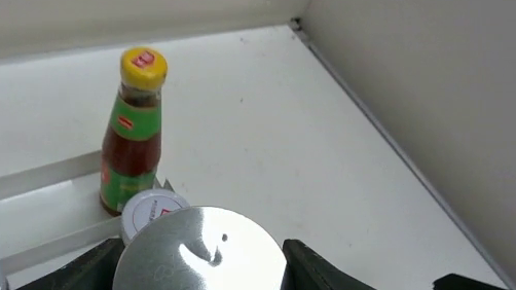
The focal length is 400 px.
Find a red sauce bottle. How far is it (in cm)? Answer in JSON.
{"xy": [133, 139], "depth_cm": 32.0}
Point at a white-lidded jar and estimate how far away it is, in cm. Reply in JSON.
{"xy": [155, 203], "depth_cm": 33.3}
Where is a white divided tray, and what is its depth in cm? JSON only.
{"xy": [36, 218], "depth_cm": 39.8}
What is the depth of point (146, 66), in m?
0.278
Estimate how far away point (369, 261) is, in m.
0.482
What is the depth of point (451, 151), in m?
0.589
